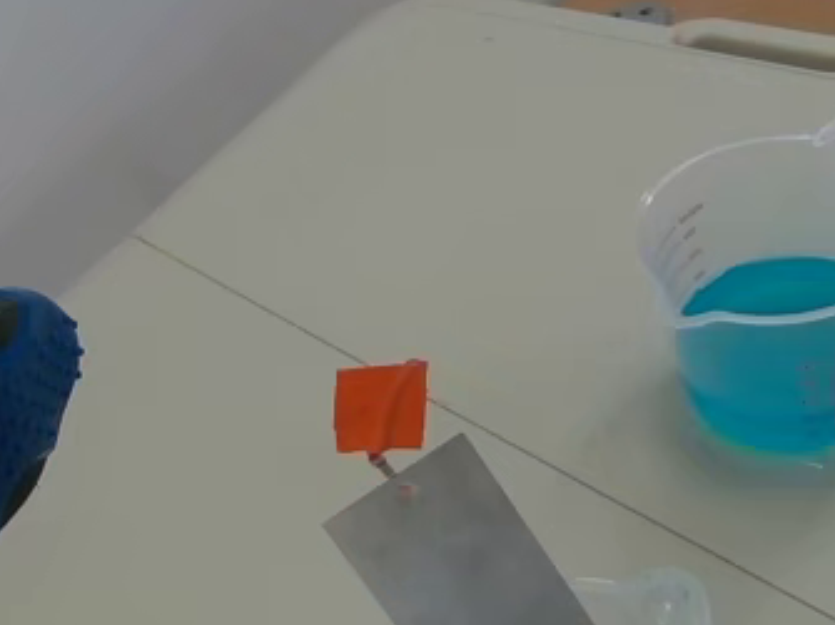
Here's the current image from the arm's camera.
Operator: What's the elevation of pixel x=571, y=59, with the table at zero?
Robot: 0.0 centimetres.
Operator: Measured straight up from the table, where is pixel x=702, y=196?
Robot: 6.6 centimetres.
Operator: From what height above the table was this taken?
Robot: 33.0 centimetres.
